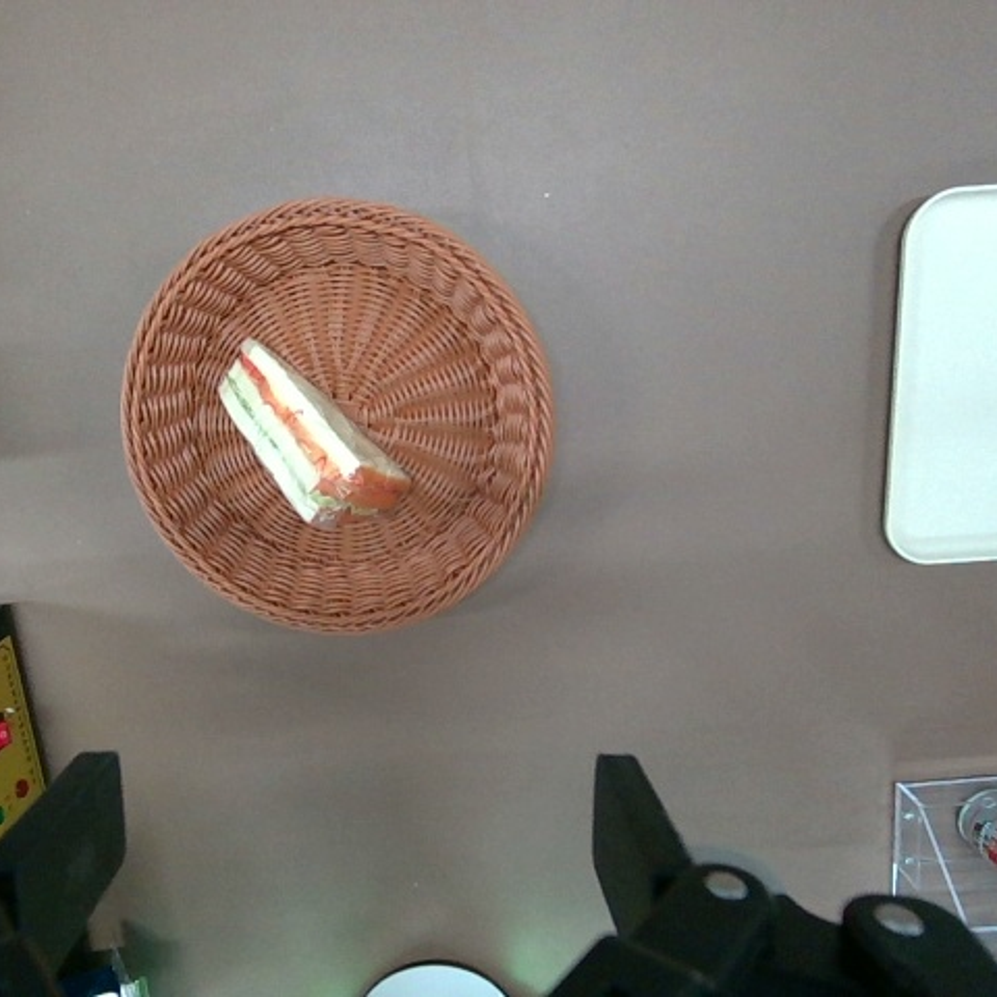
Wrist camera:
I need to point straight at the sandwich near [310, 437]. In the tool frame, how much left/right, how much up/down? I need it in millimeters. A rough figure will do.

The sideways and vertical offset from the gripper's axis to the sandwich near [310, 437] is 56 mm left and 40 mm up.

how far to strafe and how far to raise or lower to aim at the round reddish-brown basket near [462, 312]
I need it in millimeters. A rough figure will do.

The offset is 40 mm right and 121 mm up.

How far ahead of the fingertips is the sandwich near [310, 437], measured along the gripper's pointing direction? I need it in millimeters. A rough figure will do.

Approximately 343 mm.

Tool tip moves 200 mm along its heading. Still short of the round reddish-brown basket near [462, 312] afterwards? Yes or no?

yes

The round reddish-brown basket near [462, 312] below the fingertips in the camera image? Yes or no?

No.

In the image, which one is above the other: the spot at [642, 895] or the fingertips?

In the image, the fingertips are above the spot at [642, 895].

